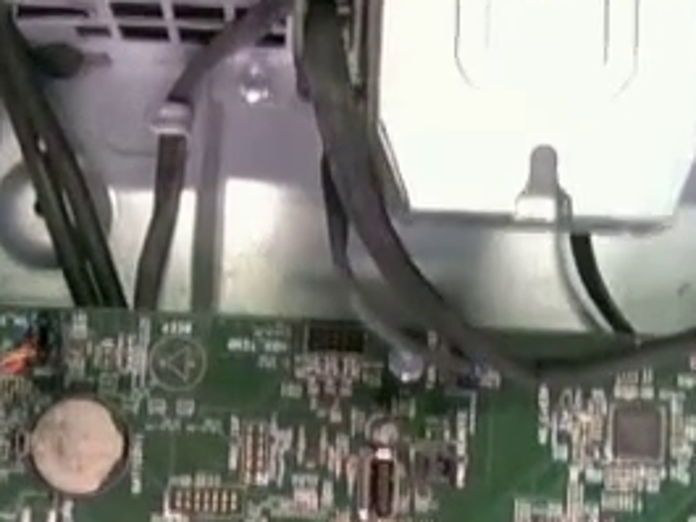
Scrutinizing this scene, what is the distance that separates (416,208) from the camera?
15.3 centimetres

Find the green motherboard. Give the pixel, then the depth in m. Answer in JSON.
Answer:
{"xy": [300, 476], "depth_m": 0.226}

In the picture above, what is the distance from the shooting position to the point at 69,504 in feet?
0.724

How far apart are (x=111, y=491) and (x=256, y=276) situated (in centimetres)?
6.0

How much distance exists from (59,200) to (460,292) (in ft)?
0.315

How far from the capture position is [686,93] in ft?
0.520

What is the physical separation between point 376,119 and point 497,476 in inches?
4.11

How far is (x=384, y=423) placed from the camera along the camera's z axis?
0.229m

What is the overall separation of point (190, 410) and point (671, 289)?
0.116 metres

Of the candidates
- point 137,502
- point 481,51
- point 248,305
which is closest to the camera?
point 481,51

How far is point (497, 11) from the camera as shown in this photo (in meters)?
0.157

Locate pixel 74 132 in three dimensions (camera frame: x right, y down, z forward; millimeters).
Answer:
(-66, -31, 250)

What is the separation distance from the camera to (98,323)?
227 mm

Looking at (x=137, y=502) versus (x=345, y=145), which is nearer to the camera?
(x=345, y=145)

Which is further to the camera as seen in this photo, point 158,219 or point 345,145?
point 158,219

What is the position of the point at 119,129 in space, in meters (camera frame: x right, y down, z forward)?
(-0.055, -0.032, 0.251)

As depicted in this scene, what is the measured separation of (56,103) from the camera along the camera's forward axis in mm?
251

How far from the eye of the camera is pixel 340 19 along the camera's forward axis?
0.575 feet
